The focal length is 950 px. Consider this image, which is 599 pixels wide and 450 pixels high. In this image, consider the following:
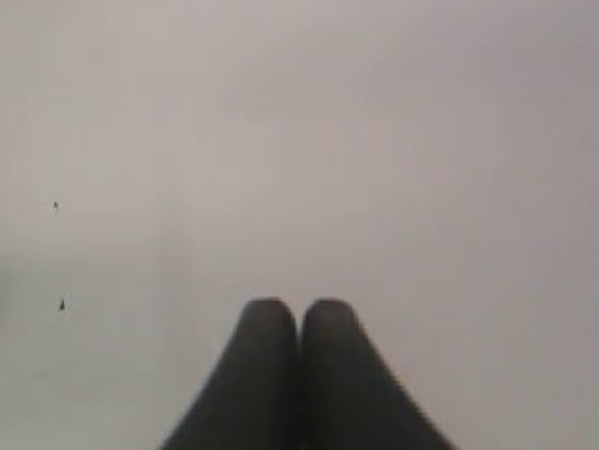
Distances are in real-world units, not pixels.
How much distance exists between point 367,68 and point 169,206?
0.439 feet

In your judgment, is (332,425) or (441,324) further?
(441,324)

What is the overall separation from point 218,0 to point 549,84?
0.193 meters

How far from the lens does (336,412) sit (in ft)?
0.295

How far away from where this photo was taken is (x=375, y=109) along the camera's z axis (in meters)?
0.446

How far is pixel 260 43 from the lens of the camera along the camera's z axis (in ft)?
1.631

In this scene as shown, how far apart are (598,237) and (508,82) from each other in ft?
0.366

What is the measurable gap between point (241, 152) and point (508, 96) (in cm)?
13.0

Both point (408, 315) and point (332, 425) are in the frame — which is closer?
point (332, 425)

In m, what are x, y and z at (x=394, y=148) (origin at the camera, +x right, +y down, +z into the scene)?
(0.042, -0.034, 0.422)

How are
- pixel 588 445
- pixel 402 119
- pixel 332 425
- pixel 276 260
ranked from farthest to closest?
pixel 402 119, pixel 276 260, pixel 588 445, pixel 332 425

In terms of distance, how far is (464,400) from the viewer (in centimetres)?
31.9

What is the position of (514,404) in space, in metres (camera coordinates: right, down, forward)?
(0.069, 0.057, 0.317)

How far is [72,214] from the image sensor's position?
1.310ft

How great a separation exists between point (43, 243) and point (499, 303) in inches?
7.10

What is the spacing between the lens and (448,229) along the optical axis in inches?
14.99

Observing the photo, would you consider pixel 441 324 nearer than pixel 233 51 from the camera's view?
Yes

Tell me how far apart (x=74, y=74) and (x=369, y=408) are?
1.387 feet

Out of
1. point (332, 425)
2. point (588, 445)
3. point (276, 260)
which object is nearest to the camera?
point (332, 425)

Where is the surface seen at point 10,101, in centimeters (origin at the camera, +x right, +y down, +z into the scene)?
(-14.3, -6.1, 46.6)

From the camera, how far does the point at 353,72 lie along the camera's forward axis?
47.1 centimetres

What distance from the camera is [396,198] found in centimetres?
39.6

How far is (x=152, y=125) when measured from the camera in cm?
44.6
